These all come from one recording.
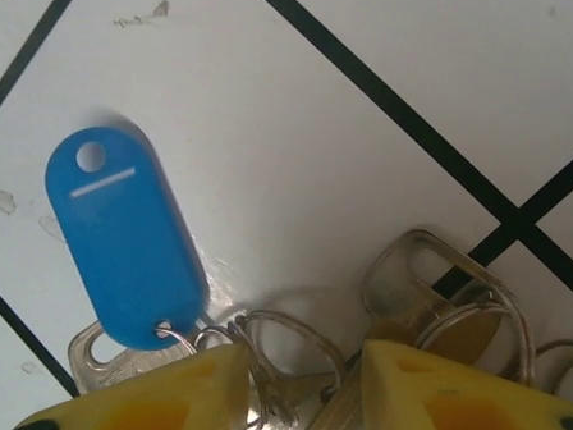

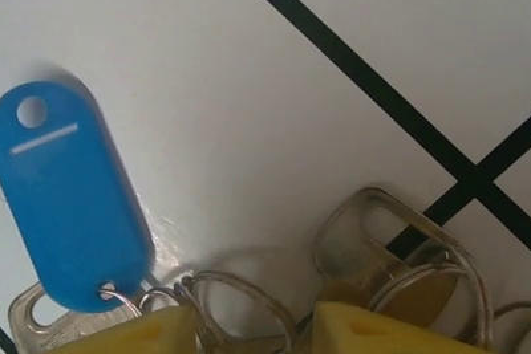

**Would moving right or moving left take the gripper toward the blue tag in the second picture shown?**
left

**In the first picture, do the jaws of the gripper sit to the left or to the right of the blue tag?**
right

